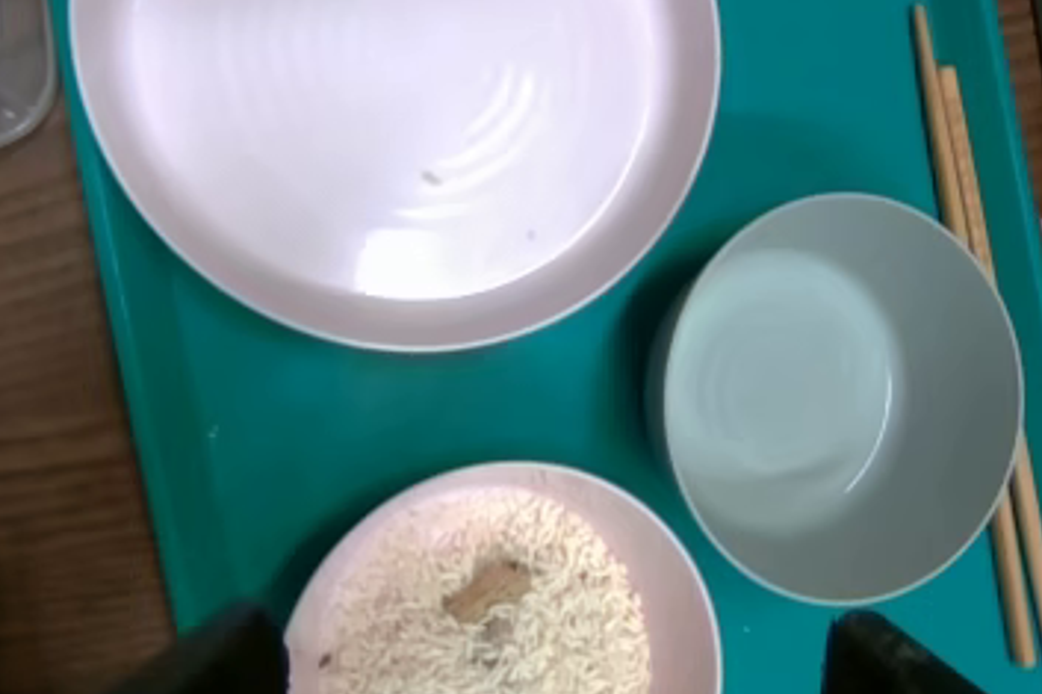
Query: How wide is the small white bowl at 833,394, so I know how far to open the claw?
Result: approx. 11.6 centimetres
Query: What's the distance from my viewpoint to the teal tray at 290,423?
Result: approx. 28.1 centimetres
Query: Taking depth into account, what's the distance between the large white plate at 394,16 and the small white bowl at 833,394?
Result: approx. 18.9 centimetres
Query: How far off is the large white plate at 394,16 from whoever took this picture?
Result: approx. 29.1 centimetres
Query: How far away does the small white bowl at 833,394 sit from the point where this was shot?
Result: approx. 32.6 centimetres
